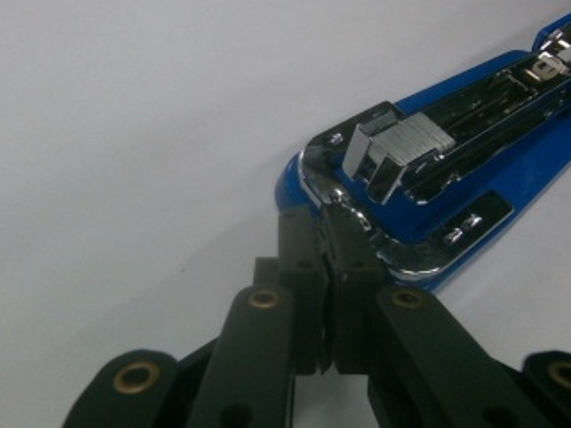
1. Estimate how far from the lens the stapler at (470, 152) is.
107 millimeters
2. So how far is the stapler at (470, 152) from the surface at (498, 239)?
36 millimeters
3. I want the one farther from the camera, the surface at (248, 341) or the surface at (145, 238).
the surface at (145, 238)
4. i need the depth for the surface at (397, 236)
102 millimeters
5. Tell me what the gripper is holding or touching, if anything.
The gripper doesn't appear to be holding anything, though its fingers are right by the rounded end of the blue stapler and may be touching it.
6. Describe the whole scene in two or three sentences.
A blue stapler with shiny metal parts lies on a plain white surface, running out of view at the upper right. A dark gripper reaches in from the bottom, with its fingers close together near the rounded end of the stapler.
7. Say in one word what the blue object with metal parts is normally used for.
Stapling
